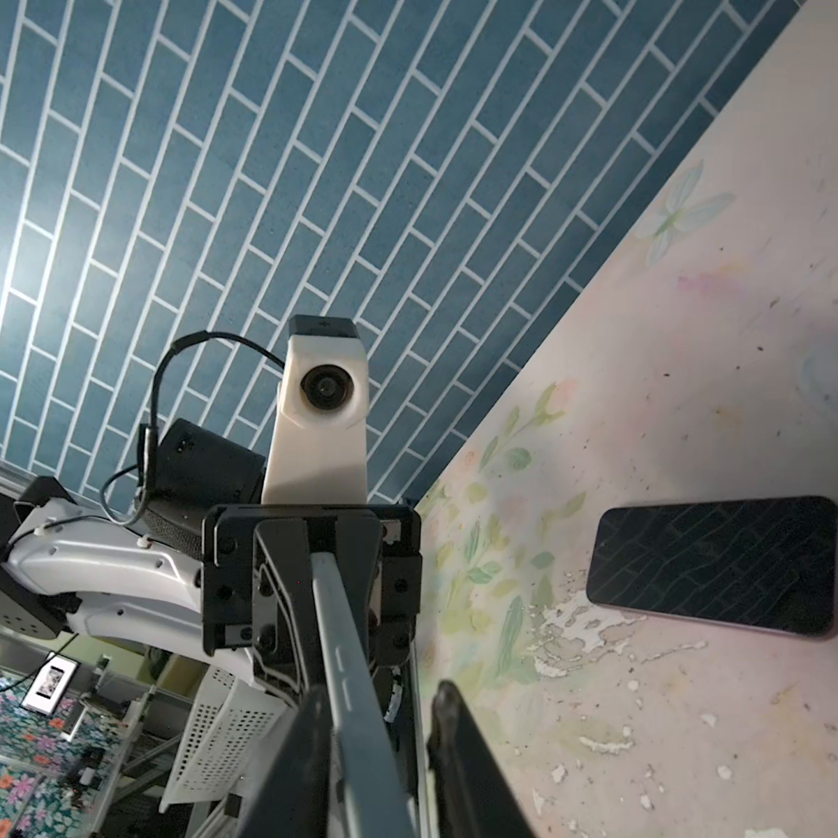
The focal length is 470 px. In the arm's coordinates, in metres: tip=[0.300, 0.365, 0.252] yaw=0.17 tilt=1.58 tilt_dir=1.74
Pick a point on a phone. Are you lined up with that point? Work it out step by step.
Phone: pixel (344, 651)
Where the gripper would land if lowered straight down: (369, 708)
Offset right in the picture ~ -0.004 m
Offset up in the picture ~ 0.014 m
Picture right, in the arm's axes = (cos(yaw), sin(yaw)) = (cos(0.17), sin(0.17)) = (0.986, 0.169)
Picture up, in the arm's axes = (-sin(yaw), cos(yaw)) = (-0.169, 0.986)
Move = offset right * picture right + offset up * picture up = -0.004 * (0.986, 0.169) + 0.014 * (-0.169, 0.986) = (-0.006, 0.013) m
Goal = tip + move = (0.300, 0.365) + (-0.006, 0.013) = (0.294, 0.378) m
Length of the move = sqrt((-0.006)**2 + 0.013**2) = 0.014 m
Lined up (within 0.02 m)? 0.014 < 0.02, so yes
